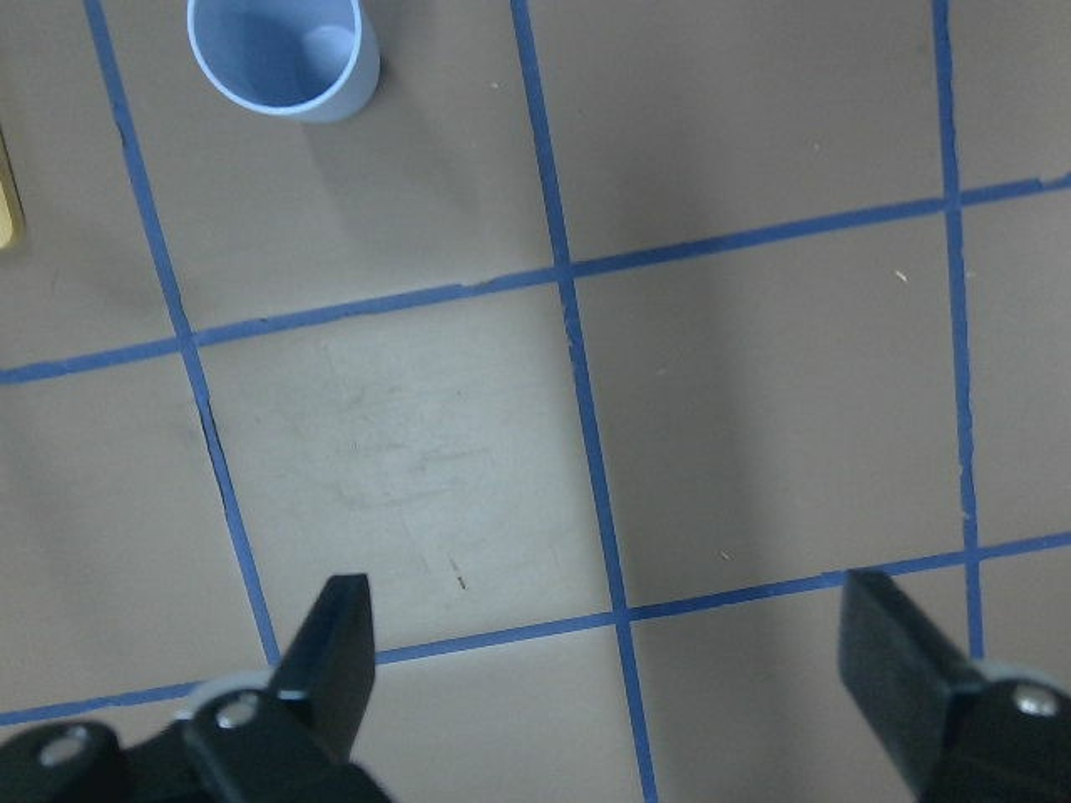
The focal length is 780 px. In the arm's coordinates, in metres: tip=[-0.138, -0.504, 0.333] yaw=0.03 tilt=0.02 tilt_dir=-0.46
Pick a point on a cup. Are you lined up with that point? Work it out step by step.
Cup: at (298, 59)
Going straight down, the gripper lands at: (569, 344)
Gap right in the picture ≈ -0.157 m
Gap up in the picture ≈ 0.171 m
Picture right, in the arm's axes = (cos(yaw), sin(yaw)) = (cos(0.03), sin(0.03)) = (1.000, 0.030)
Picture up, in the arm's axes = (-sin(yaw), cos(yaw)) = (-0.030, 1.000)
Move = gap right × picture right + gap up × picture up = -0.157 × (1.000, 0.030) + 0.171 × (-0.030, 1.000) = (-0.162, 0.166) m
New position = tip + move = (-0.138, -0.504) + (-0.162, 0.166) = (-0.300, -0.338) m
Length of the move = √((-0.162)² + 0.166²) = 0.232 m
Lined up (within 0.02 m)? 0.232 ≥ 0.02, so no
